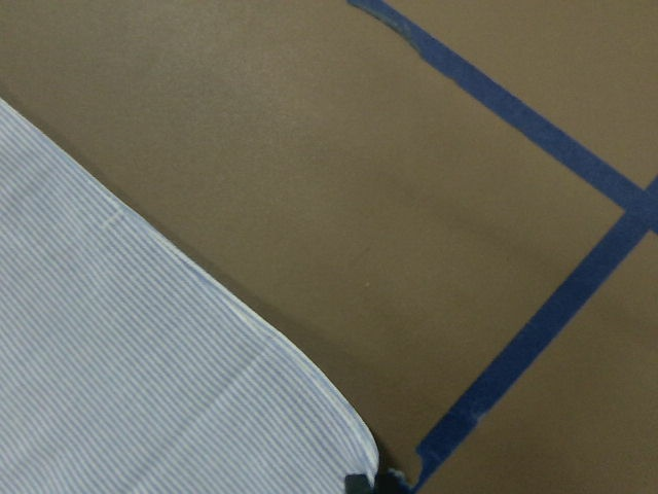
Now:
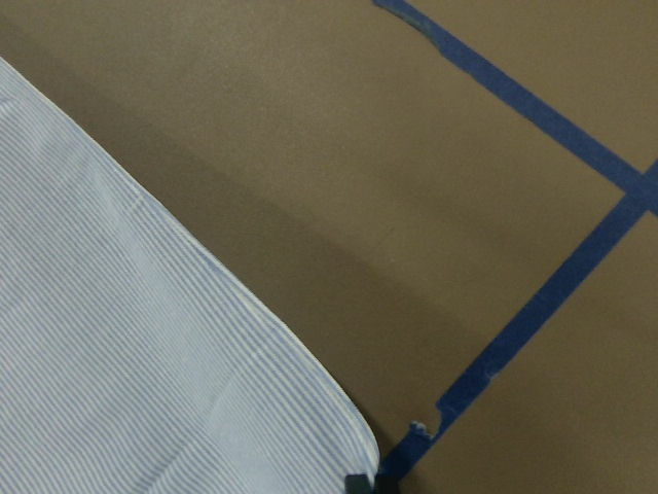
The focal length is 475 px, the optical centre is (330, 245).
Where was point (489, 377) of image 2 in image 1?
[477, 417]
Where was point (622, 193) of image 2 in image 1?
[621, 211]
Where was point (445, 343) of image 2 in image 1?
[427, 378]
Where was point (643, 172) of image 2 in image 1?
[643, 188]
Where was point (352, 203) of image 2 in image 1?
[323, 219]
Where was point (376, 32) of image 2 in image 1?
[351, 33]
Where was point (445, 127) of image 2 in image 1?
[426, 136]
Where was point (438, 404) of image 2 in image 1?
[419, 449]
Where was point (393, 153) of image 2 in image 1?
[369, 165]
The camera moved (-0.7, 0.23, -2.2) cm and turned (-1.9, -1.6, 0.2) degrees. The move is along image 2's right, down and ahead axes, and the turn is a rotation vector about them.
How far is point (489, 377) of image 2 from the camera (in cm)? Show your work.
Match in image 1: (477, 417)
Lens distortion: small
With the camera's turn undone = (477, 417) rotated by (1.9, 1.6, -0.2) degrees = (490, 400)
Shift in y = 400 - 377 = 23 px
Pixels from centre = 400 - 245 = 155 px
Depth = (focal length * move down - pixels from centre * move ahead) / shift = (475 * 0.23 - 155 * (-2.2)) / 23 = (109.25 - (-341)) / 23 = 450.25 / 23 = 19.6 cm
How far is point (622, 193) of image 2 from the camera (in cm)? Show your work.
Match in image 1: (621, 211)
Lens distortion: small
With the camera's turn undone = (621, 211) rotated by (1.9, 1.6, -0.2) degrees = (640, 193)
Shift in x = 640 - 622 = 18 px
Pixels from centre = 640 - 330 = 310 px
Depth = (focal length * move right - pixels from centre * move ahead) / shift = (475 * (-0.7) - 310 * (-2.2)) / 18 = (-332.5 - (-682)) / 18 = 349.5 / 18 = 19.4 cm
